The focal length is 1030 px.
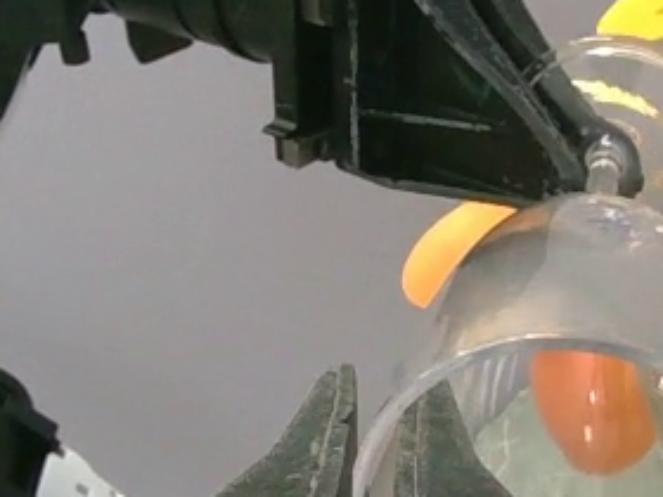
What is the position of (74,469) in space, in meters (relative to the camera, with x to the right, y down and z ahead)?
(-0.131, 0.114, 0.541)

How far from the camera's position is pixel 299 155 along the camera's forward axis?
0.33 metres

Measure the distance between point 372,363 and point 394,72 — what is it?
23.70 inches

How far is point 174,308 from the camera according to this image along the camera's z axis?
0.83m

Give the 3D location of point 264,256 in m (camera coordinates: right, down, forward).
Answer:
(-0.052, 0.007, 0.833)

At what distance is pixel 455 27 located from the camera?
0.970 ft

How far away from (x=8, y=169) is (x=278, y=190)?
19.7cm

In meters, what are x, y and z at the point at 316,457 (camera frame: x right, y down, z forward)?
(-0.001, 0.022, 0.107)

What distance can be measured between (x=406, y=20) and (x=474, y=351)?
15.5 centimetres

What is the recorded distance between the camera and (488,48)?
0.986ft

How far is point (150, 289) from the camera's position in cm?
82.4

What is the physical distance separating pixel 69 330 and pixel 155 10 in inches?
19.67

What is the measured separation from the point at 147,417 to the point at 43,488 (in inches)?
13.91

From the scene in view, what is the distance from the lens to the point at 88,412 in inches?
33.72

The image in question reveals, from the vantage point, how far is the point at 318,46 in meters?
0.32

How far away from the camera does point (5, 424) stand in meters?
0.51

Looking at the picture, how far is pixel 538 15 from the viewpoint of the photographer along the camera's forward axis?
31.10 inches

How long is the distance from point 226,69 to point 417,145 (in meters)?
0.46
